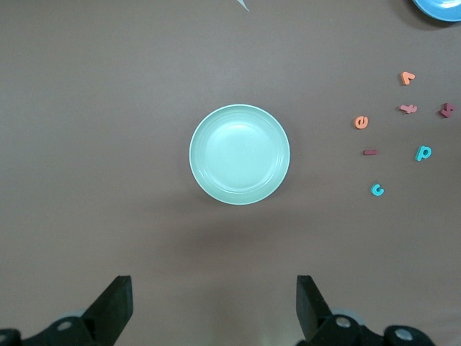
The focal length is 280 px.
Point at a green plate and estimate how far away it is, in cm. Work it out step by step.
Position in the image: (239, 151)
Endpoints: (189, 154), (289, 154)
Size in pixels = 289 - 189 = 100 px
True size ≈ 19.6 cm
Depth = focal length · true size / size in pixels = 280 · 19.6 / 100 = 54.9 cm
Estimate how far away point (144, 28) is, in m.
0.524
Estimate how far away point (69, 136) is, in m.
0.556
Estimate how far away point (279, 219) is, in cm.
59.8
